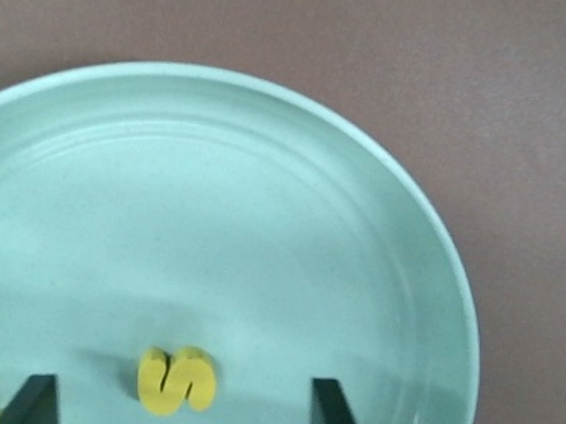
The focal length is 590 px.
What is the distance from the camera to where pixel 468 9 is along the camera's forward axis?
7.50 inches

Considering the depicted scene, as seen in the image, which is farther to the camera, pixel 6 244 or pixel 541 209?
pixel 541 209

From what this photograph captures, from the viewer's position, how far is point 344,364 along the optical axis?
202 mm

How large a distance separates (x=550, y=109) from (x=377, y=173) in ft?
0.249

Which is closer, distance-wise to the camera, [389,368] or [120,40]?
[120,40]

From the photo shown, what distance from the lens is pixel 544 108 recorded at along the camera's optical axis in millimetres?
205

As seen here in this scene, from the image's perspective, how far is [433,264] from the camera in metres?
0.182

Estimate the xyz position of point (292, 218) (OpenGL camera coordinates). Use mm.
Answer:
(3, -2, -185)

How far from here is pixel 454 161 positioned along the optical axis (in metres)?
0.201

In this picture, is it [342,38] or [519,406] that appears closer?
[342,38]

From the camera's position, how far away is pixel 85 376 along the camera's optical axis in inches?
7.19

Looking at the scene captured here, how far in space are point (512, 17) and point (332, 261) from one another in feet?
0.323

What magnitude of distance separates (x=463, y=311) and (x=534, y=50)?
0.089 metres

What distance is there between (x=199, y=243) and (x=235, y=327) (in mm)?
31

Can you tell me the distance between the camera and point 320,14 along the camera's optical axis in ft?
0.590

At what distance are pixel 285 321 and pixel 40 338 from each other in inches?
3.06

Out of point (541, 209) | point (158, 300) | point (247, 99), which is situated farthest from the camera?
point (541, 209)

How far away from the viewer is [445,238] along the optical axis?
17.4 centimetres

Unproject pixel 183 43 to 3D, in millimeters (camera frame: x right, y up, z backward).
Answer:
(-30, 51, -172)

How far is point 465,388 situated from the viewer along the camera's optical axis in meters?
0.190

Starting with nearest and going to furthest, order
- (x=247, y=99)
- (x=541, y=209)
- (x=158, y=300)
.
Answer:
(x=247, y=99) → (x=158, y=300) → (x=541, y=209)

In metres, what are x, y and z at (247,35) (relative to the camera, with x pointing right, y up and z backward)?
(-0.011, 0.054, -0.176)

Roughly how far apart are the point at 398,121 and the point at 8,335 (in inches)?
5.52
